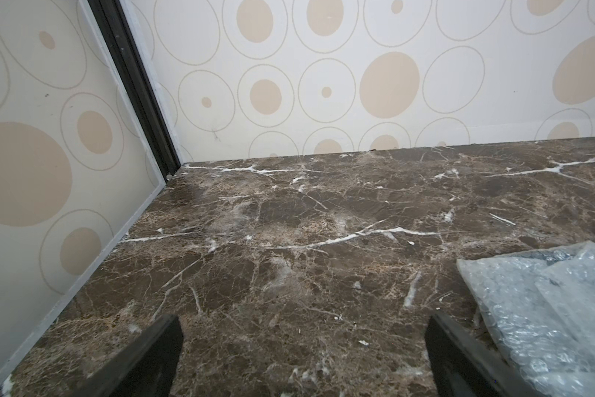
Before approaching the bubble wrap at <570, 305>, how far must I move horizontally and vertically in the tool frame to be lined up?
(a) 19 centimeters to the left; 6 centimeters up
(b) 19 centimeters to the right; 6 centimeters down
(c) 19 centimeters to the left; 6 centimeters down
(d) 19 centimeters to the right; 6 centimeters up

(b) 19 centimeters to the right; 6 centimeters down

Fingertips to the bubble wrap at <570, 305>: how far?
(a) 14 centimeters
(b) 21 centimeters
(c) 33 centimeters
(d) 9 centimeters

(b) 21 centimeters

